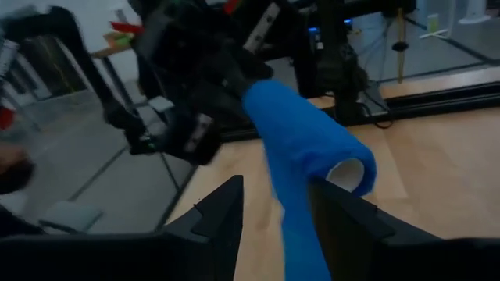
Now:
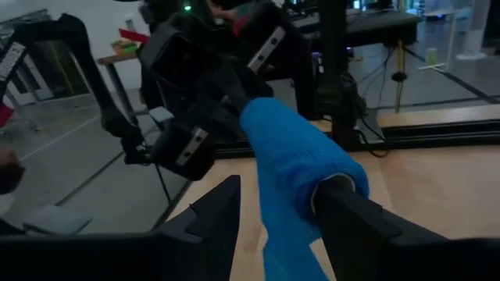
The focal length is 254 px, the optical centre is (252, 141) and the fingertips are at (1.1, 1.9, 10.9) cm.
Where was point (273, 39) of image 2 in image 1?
[268, 16]
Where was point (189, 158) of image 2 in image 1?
[196, 144]
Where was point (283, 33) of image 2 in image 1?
[277, 9]
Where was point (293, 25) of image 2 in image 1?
[287, 1]
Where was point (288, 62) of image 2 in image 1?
[285, 40]
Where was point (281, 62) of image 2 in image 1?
[278, 40]
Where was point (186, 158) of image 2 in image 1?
[193, 144]
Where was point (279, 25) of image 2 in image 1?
[273, 1]
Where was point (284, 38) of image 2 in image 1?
[279, 15]
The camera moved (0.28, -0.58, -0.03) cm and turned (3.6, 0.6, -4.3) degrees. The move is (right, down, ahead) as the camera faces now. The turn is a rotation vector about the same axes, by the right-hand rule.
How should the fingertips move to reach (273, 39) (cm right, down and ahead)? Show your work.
Same point in image 1: (268, 16)
Lens distortion: small
Without the rotation = (268, 16) rotated by (-3.6, -0.6, 4.3) degrees = (273, 37)
Disparity in y = 37 - 39 = -2 px, too small to triangulate
Depth by eye ~ 23.9 cm
Right of the camera = (x - centre x) * depth / focal length = (273 - 252) * 23.9 / 254 = 2.0 cm
Down from the camera = (y - centre y) * depth / focal length = (39 - 141) * 23.9 / 254 = -9.6 cm
From the fingertips = (right, down, depth) - fingertips = (2.0, -9.6, 23.9) - (1.1, 1.9, 10.9) = (0.9, -11.5, 13.0) cm
Between the fingers? no
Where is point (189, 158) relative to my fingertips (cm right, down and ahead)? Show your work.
Same point in image 1: (196, 144)
Lens distortion: small
Without the rotation = (196, 144) rotated by (-3.6, -0.6, 4.3) degrees = (192, 156)
Disparity in x = 192 - 189 = 3 px, too small to triangulate
Depth by eye ~ 26.4 cm
Right of the camera = (x - centre x) * depth / focal length = (189 - 252) * 26.4 / 254 = -6.5 cm
Down from the camera = (y - centre y) * depth / focal length = (158 - 141) * 26.4 / 254 = 1.8 cm
From the fingertips = (right, down, depth) - fingertips = (-6.5, 1.8, 26.4) - (1.1, 1.9, 10.9) = (-7.6, -0.1, 15.5) cm
Between the fingers? no
